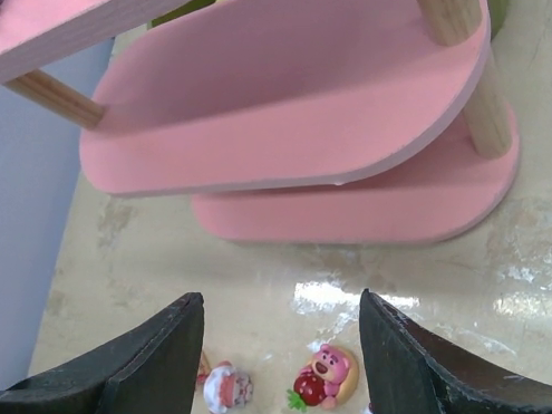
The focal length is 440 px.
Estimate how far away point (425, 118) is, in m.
0.253
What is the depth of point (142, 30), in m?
0.826
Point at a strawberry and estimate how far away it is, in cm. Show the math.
Pixel: (308, 393)
Endpoints: (287, 393), (324, 389)
Size in pixels = √((324 − 287)² + (393 − 389)²) = 37 px
Physical size ≈ 3.5 cm
Depth = focal length × physical size / size in pixels = 440 × 3.5 / 37 = 41.6 cm
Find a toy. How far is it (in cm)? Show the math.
Pixel: (327, 382)
Endpoints: (302, 410), (350, 353)
Size in pixels = √((350 − 302)² + (410 − 353)²) = 75 px
Physical size ≈ 7.1 cm
Depth = focal length × physical size / size in pixels = 440 × 7.1 / 75 = 41.7 cm
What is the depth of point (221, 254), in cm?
57.4
